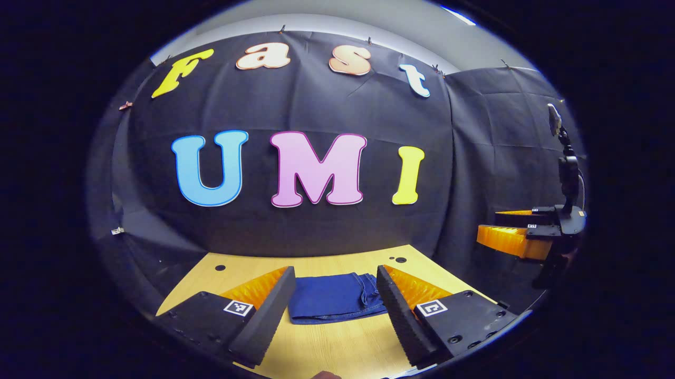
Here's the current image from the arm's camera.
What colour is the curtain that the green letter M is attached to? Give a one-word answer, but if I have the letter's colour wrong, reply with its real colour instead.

Pink

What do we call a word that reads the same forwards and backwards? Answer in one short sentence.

It is called a palindrome.

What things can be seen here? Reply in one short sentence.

There are colourful letters on a dark curtain, a wooden table, folded fabric, and black and orange grippers.

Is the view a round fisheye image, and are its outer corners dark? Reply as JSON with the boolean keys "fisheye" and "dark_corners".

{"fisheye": true, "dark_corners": true}

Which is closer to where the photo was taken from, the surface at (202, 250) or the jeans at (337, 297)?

jeans at (337, 297)

